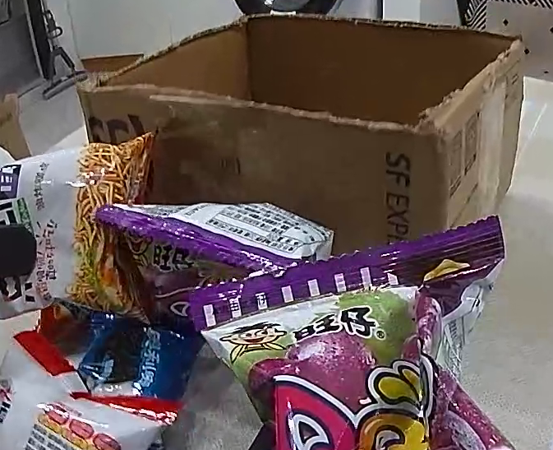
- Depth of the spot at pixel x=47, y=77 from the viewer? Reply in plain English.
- Estimated at 2693 mm.
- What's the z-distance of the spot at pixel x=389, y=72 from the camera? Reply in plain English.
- Roughly 307 mm.
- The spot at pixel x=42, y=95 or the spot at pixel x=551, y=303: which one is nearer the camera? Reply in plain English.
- It looks like the spot at pixel x=551, y=303 is nearer.
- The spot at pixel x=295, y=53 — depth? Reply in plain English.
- The camera is 337 mm from the spot at pixel x=295, y=53.
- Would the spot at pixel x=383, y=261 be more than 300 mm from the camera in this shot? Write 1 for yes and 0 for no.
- 0
